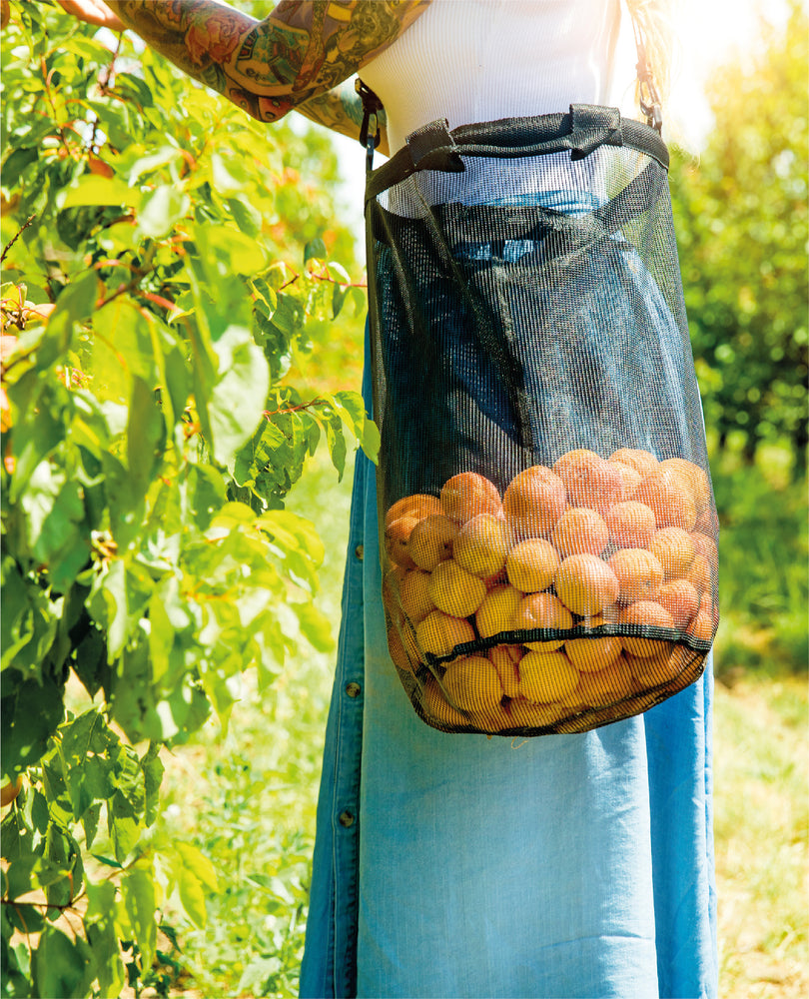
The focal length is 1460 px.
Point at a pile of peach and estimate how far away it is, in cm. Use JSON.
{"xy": [550, 583], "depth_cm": 119.8}
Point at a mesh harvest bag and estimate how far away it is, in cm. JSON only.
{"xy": [535, 425], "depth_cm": 123.2}
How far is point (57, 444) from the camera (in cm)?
94.4
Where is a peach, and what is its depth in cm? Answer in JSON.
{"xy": [534, 501], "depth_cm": 121.1}
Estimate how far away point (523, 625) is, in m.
1.199
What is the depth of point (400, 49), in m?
1.385
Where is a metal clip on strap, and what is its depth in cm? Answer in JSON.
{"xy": [368, 114], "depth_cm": 148.6}
